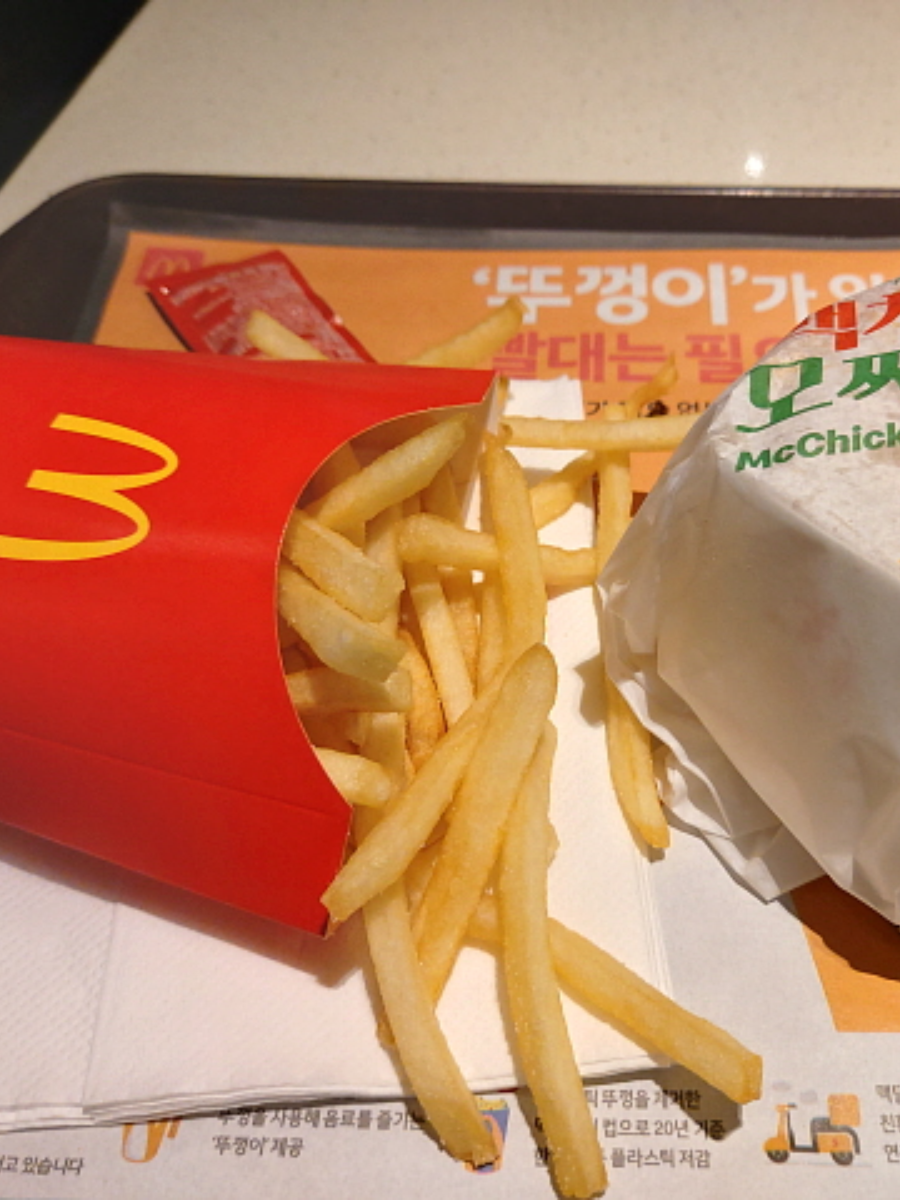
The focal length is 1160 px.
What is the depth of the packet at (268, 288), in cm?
29.5
